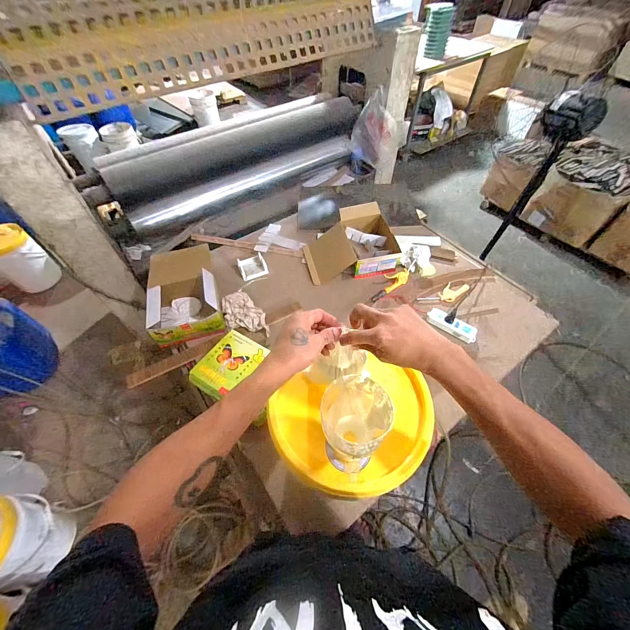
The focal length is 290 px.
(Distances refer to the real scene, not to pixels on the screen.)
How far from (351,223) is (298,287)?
38.9cm

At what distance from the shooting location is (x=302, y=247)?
133.2cm

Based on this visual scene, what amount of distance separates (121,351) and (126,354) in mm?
38

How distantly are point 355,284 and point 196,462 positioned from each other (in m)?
0.97

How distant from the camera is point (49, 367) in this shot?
1.74m

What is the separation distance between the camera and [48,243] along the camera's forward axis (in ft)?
3.51

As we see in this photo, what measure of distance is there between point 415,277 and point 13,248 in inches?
98.49

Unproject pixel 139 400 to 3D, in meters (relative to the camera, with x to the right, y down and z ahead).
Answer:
(-0.980, 0.476, 1.610)

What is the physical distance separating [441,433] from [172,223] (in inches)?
60.22

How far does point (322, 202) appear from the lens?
60.37 inches

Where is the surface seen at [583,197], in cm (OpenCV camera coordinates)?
(185.9, -81.2, 199.4)

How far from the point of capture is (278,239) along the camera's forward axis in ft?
4.48

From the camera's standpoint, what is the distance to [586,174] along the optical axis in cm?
201.1

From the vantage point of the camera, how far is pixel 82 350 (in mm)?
1775

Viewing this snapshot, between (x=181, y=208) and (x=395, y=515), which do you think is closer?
(x=395, y=515)

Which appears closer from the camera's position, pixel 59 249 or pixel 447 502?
pixel 59 249

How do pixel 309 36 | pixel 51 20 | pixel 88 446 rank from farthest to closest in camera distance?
1. pixel 88 446
2. pixel 309 36
3. pixel 51 20

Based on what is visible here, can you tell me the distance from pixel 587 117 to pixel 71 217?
2.11 meters

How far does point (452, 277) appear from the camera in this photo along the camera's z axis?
1.21 meters

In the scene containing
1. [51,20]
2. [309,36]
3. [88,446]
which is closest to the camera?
[51,20]

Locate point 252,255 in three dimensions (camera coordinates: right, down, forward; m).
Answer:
(-0.278, -0.262, 1.279)

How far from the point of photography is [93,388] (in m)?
1.71
